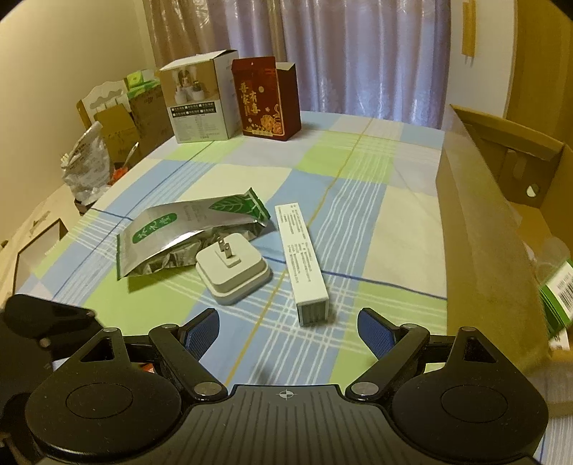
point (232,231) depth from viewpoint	28.7 cm
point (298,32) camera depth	105.6 cm
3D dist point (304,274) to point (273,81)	35.7 cm
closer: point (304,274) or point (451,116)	Point (304,274)
